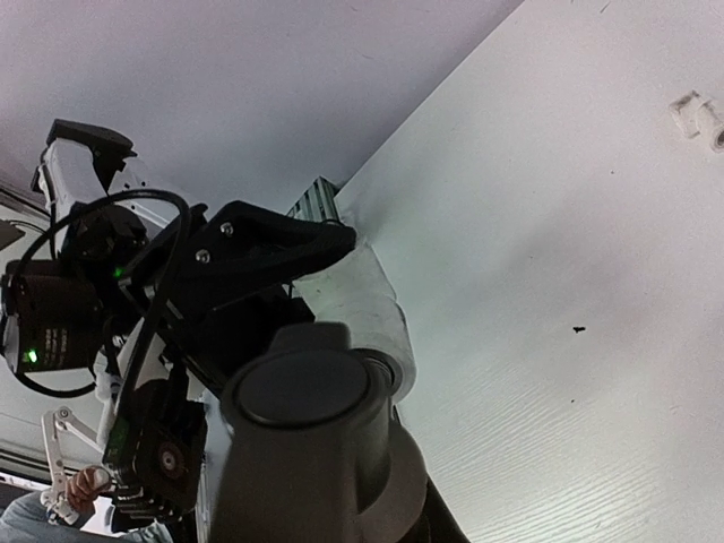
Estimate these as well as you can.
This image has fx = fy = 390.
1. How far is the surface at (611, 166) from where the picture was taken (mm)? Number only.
309
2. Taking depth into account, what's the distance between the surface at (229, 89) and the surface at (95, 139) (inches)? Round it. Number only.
9
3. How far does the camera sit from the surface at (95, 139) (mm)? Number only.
381
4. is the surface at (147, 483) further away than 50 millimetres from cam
yes
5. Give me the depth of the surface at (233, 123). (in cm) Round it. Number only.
57
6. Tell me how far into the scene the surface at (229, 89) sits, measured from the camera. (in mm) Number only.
530
